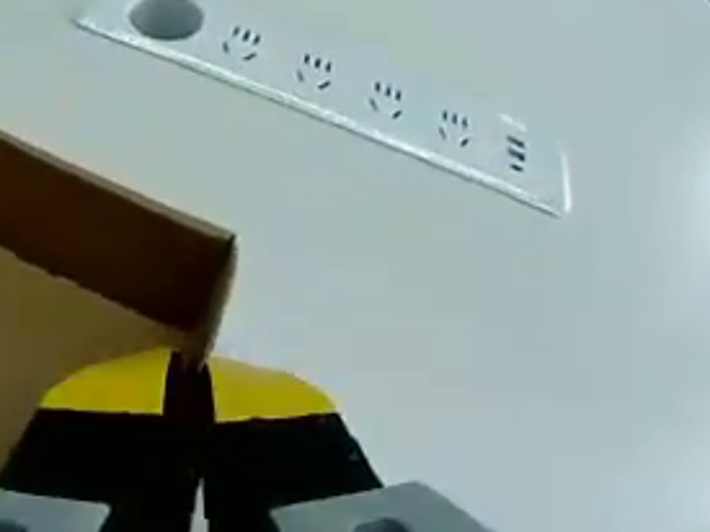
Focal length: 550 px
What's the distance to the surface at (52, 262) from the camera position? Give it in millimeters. About 170 millimeters.
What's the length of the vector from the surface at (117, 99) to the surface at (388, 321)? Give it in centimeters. Around 15.7 centimeters.
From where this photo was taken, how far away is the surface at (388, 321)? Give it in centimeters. About 22.8 centimeters from the camera.
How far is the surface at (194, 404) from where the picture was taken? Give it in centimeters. The camera is 10.1 centimeters from the surface at (194, 404).
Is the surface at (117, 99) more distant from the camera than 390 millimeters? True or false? False
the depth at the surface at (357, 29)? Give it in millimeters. The camera is 307 millimeters from the surface at (357, 29).
